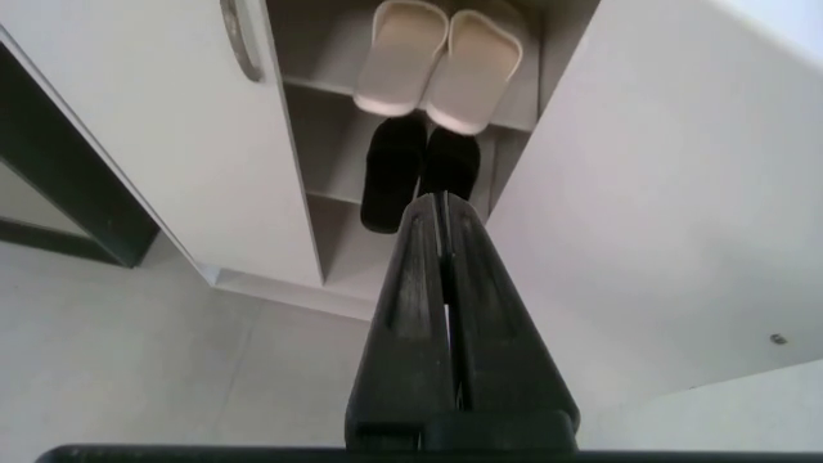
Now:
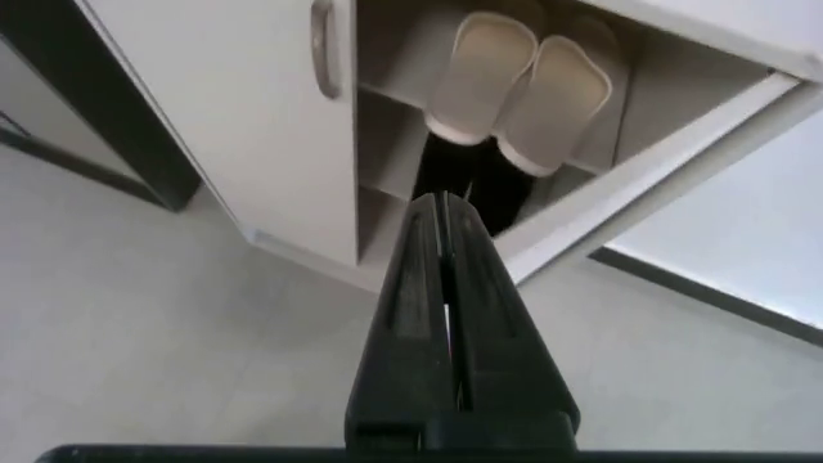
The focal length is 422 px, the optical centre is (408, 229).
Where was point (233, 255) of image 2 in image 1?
[197, 300]
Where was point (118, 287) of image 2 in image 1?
[76, 353]
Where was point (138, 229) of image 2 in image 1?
[94, 291]
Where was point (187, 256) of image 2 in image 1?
[148, 310]
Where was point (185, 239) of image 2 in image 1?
[146, 293]
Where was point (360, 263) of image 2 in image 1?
[326, 283]
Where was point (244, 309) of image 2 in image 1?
[215, 353]
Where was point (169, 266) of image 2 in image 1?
[130, 323]
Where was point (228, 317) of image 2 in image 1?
[198, 364]
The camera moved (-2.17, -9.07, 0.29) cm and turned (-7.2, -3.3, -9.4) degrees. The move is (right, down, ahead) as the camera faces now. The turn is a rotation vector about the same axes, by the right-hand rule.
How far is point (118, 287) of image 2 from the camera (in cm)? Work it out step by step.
Same point in image 1: (76, 353)
Lens distortion: small
Without the rotation = (76, 353) rotated by (7.2, 3.3, 9.4) degrees = (109, 244)
Shift in y = 244 − 287 = -43 px
Pixels from centre = 244 − 229 = 15 px
Depth = (focal length × move down − pixels from centre × move ahead) / shift = (422 × (-9.07) − 15 × 0.29) / (-43) = (-3827.54 − 4.35) / (-43) = -3831.89 / (-43) = 89.1 cm
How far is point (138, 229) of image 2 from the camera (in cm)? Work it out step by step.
Same point in image 1: (94, 291)
Lens distortion: small
Without the rotation = (94, 291) rotated by (7.2, 3.3, 9.4) degrees = (130, 189)
Shift in y = 189 − 229 = -40 px
Pixels from centre = 189 − 229 = -40 px
Depth = (focal length × move down − pixels from centre × move ahead) / shift = (422 × (-9.07) − (-40) × 0.29) / (-40) = (-3827.54 − (-11.6)) / (-40) = -3815.94 / (-40) = 95.4 cm
